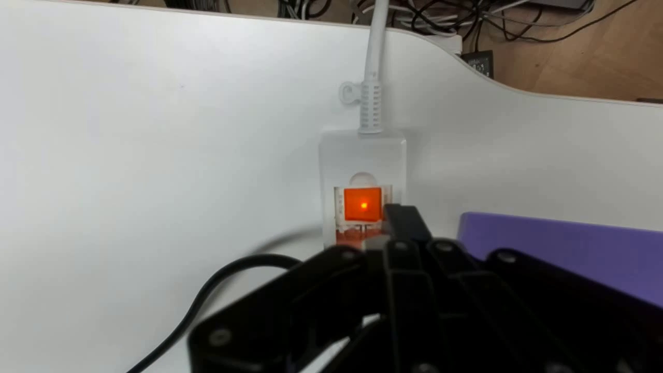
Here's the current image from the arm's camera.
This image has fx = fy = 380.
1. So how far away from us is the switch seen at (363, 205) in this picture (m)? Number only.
0.225
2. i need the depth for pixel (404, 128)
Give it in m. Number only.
0.246
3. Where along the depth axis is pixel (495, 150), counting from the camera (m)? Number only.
0.250
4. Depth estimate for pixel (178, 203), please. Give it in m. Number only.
0.266
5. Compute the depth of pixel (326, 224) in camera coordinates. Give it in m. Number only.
0.232
